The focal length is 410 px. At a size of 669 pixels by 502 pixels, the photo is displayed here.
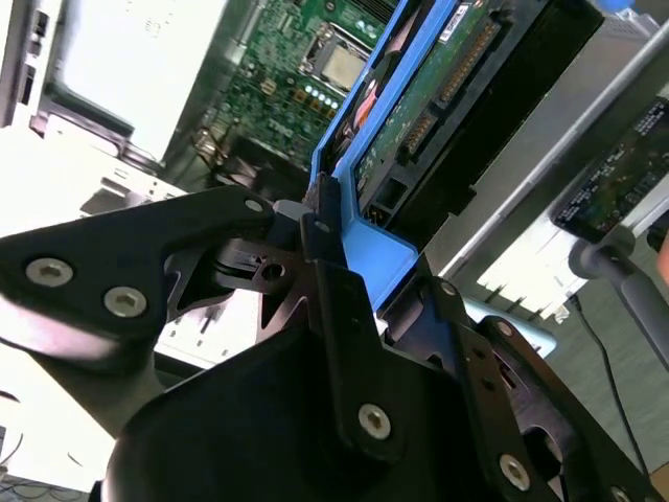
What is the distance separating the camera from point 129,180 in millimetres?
289

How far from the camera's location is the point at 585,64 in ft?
1.046

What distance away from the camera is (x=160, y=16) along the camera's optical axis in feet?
0.809

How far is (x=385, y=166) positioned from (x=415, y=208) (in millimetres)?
16

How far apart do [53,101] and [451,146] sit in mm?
268

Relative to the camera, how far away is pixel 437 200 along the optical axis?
0.427 ft

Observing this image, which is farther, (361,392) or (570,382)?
(570,382)

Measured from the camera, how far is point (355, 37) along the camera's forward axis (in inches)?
14.93

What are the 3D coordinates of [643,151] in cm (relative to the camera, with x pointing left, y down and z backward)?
(-34.1, -10.7, -45.0)

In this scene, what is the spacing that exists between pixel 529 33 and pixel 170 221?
0.329ft

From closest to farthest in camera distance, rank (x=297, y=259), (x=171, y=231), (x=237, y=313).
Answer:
1. (x=171, y=231)
2. (x=297, y=259)
3. (x=237, y=313)

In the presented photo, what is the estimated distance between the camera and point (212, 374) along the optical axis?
6.7cm

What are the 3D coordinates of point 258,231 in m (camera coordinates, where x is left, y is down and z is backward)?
(0.019, -0.004, -0.105)

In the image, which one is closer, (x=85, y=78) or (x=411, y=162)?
(x=411, y=162)

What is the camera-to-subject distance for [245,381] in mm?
68

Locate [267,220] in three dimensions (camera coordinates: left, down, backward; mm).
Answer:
(17, -7, -107)

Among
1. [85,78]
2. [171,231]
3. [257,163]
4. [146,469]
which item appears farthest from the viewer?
[257,163]

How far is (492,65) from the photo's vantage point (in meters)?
0.110

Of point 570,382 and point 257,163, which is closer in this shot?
point 257,163

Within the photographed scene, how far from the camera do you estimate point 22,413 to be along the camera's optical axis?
6.7cm

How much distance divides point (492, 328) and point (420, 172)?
5.1 centimetres

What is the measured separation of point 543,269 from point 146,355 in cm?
57.1

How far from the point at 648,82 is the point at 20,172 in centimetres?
58.7
